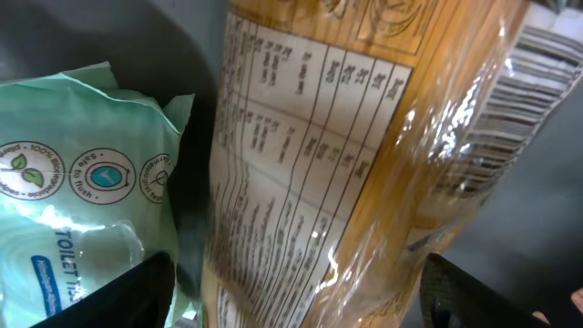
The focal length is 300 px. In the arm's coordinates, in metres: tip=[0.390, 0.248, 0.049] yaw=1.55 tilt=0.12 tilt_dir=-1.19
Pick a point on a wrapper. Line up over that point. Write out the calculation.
Wrapper: pixel (389, 99)
Where the gripper would land: (289, 269)
Gap right in the image ≈ 0.021 m
Gap up in the image ≈ 0.058 m
Image right, in the arm's axes = (cos(yaw), sin(yaw)) = (cos(1.55), sin(1.55)) = (0.021, 1.000)
Image up, in the arm's axes = (-sin(yaw), cos(yaw)) = (-1.000, 0.021)
Move = gap right · image right + gap up · image up = 0.021 · (0.021, 1.000) + 0.058 · (-1.000, 0.021) = (-0.058, 0.022) m
Target = tip + move = (0.390, 0.248) + (-0.058, 0.022) = (0.332, 0.270) m
Distance to move = √((-0.058)² + 0.022²) = 0.062 m
Already lined up (within 0.02 m)? 0.062 ≥ 0.02, so no
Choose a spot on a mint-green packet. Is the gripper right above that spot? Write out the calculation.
Mint-green packet: pixel (89, 136)
Where the gripper would land: (289, 269)
Gap right in the image ≈ -0.056 m
Gap up in the image ≈ 0.043 m
Image right, in the arm's axes = (cos(yaw), sin(yaw)) = (cos(1.55), sin(1.55)) = (0.021, 1.000)
Image up, in the arm's axes = (-sin(yaw), cos(yaw)) = (-1.000, 0.021)
Move = gap right · image right + gap up · image up = -0.056 · (0.021, 1.000) + 0.043 · (-1.000, 0.021) = (-0.044, -0.055) m
Target = tip + move = (0.390, 0.248) + (-0.044, -0.055) = (0.346, 0.193) m
Distance to move = √((-0.044)² + (-0.055)²) = 0.070 m
Lined up (within 0.02 m)? 0.070 ≥ 0.02, so no
